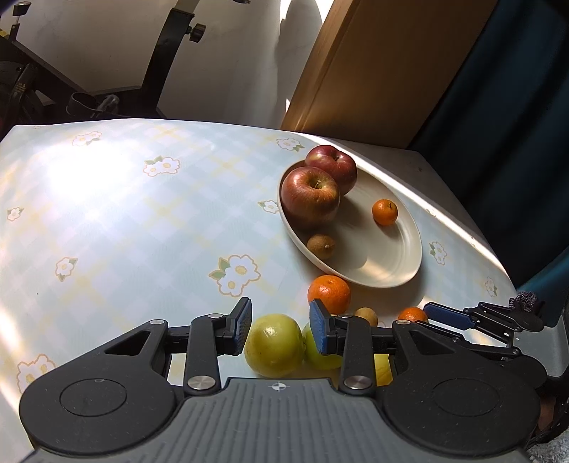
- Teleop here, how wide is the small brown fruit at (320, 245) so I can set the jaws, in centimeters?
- Just about 2.7 cm.
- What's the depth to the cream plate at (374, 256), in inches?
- 11.8 in or so.
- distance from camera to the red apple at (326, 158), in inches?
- 11.4 in, roughly.
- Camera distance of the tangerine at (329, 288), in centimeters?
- Maybe 21.8 cm.
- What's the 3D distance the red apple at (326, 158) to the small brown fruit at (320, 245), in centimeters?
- Somewhere around 10.7 cm.
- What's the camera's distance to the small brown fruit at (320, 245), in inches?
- 9.8 in from the camera.
